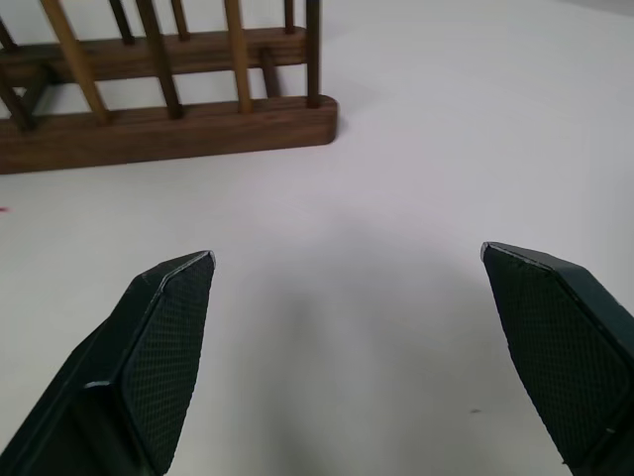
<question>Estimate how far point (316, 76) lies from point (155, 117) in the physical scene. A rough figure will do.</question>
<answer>around 9 cm</answer>
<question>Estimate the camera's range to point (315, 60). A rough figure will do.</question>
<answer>around 20 cm</answer>
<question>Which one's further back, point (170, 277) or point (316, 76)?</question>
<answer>point (316, 76)</answer>
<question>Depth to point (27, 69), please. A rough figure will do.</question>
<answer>around 26 cm</answer>
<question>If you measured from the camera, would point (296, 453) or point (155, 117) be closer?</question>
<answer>point (296, 453)</answer>
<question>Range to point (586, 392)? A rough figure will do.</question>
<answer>around 6 cm</answer>
